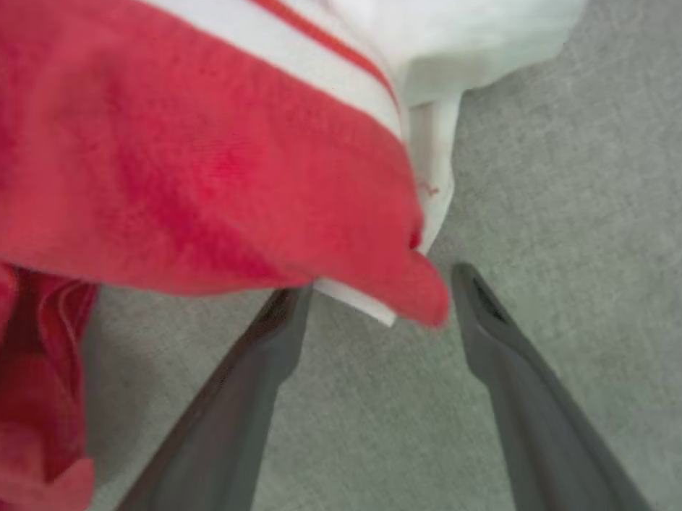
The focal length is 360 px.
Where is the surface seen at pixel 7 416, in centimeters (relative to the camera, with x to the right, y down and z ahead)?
(-7.5, 3.6, 8.2)

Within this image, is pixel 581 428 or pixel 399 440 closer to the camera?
pixel 581 428

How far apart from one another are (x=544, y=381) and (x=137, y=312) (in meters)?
0.110

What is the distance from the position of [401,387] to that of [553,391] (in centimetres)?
5.5

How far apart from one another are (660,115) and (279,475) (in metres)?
0.169

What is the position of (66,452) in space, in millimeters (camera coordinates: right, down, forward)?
(-65, 47, 87)

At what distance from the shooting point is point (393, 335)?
0.353 feet

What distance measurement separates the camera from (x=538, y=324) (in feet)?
0.349

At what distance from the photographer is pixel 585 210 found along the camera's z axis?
0.326 ft

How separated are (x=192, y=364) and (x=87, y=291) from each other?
36 millimetres

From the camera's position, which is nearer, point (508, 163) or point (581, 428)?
point (581, 428)

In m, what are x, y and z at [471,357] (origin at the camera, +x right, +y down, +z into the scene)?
(0.032, 0.025, 0.084)

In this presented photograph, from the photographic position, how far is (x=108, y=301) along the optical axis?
11.0cm

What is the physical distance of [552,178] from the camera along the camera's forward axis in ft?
0.321

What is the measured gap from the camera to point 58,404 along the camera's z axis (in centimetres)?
9.4

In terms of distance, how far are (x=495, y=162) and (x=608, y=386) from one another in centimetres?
8.7

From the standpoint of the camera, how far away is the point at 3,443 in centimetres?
7.7

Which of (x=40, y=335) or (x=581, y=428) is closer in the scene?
(x=581, y=428)

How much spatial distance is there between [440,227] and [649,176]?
0.224 feet

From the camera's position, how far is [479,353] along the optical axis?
8.0 centimetres

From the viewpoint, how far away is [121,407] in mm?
118

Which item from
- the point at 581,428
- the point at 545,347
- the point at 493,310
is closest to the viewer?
the point at 581,428

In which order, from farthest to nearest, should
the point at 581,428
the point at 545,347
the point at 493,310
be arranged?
the point at 545,347 → the point at 493,310 → the point at 581,428
